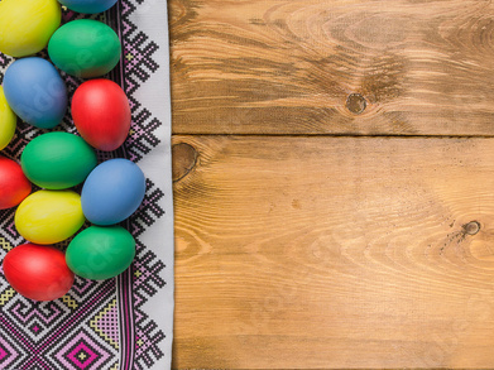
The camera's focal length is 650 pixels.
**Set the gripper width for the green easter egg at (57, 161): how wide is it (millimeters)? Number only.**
43

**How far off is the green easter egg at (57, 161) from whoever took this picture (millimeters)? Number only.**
488

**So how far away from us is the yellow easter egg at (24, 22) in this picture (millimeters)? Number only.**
482

